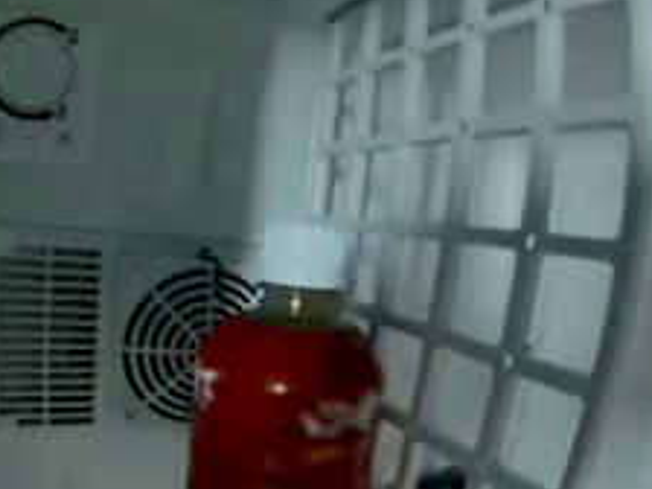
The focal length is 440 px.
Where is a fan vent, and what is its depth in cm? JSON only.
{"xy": [161, 336], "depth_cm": 21.4}
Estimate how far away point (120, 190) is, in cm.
19.4
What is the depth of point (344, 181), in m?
0.205
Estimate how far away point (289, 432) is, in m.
0.128
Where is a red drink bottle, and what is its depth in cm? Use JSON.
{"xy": [286, 461], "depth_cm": 12.9}
